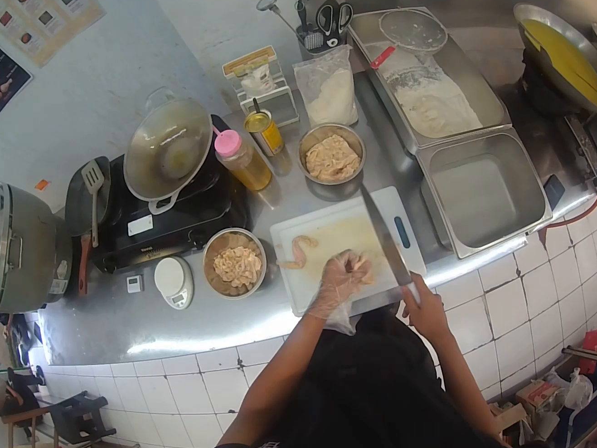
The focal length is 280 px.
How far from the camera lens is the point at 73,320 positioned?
806 mm

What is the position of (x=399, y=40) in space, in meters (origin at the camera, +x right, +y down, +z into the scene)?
(0.326, -0.604, 0.722)

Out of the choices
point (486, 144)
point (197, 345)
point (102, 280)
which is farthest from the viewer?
point (102, 280)

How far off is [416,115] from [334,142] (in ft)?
0.909

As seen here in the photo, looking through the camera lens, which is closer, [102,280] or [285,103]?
[285,103]

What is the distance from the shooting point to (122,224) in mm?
734

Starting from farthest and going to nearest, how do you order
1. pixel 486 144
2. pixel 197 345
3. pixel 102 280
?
pixel 102 280 → pixel 197 345 → pixel 486 144

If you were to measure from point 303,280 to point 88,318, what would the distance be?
0.854 m

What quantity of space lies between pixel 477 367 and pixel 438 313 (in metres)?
1.252

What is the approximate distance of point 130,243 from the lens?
0.764m

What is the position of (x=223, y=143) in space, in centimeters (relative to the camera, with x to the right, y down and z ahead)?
(-16.2, -17.3, 56.9)

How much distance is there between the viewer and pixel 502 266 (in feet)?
4.318

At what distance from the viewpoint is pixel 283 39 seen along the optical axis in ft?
2.001

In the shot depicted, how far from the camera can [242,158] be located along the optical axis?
60.2 centimetres

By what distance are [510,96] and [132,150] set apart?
131.2 centimetres

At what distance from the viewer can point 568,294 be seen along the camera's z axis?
112.9 centimetres

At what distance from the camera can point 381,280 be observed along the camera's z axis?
0.711 m

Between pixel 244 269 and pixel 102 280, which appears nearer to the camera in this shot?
pixel 244 269

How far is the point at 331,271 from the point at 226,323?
364mm

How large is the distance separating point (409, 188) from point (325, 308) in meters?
0.484

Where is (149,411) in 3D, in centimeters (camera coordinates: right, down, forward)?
(-115.7, 143.0, 154.7)

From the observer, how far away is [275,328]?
2.357 ft

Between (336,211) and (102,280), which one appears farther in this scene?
(102,280)
